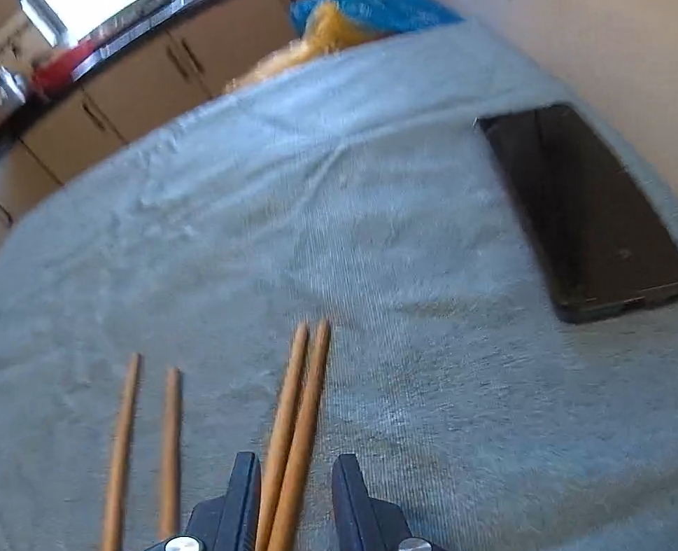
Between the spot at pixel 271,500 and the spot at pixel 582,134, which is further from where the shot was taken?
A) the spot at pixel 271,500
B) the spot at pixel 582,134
B)

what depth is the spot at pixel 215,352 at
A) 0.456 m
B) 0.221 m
B)

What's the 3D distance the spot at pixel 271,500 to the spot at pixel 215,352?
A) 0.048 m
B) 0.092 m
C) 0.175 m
B)

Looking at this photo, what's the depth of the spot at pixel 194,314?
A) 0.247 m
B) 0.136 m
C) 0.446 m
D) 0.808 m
A)

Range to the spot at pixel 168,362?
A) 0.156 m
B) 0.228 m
B)

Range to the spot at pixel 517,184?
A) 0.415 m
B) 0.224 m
B)

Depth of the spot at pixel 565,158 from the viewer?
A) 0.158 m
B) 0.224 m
B)

